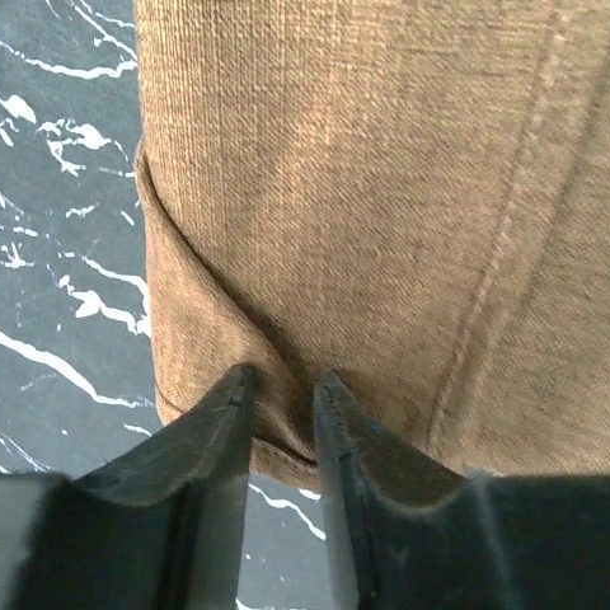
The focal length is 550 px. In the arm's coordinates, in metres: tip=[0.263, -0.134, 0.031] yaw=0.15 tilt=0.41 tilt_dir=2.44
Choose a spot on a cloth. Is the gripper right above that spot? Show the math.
Cloth: pixel (488, 197)
Where the gripper would land: (281, 375)
Offset right in the image ~ 0.043 m
Offset up in the image ~ 0.053 m
Image right, in the arm's axes = (cos(yaw), sin(yaw)) = (cos(0.15), sin(0.15)) = (0.989, 0.149)
Image up, in the arm's axes = (-sin(yaw), cos(yaw)) = (-0.149, 0.989)
Move = offset right * image right + offset up * image up = 0.043 * (0.989, 0.149) + 0.053 * (-0.149, 0.989) = (0.035, 0.059) m
Target = tip + move = (0.263, -0.134) + (0.035, 0.059) = (0.298, -0.075) m
Length of the move = sqrt(0.035**2 + 0.059**2) = 0.069 m
Lined up (within 0.02 m)? 0.069 >= 0.02, so no
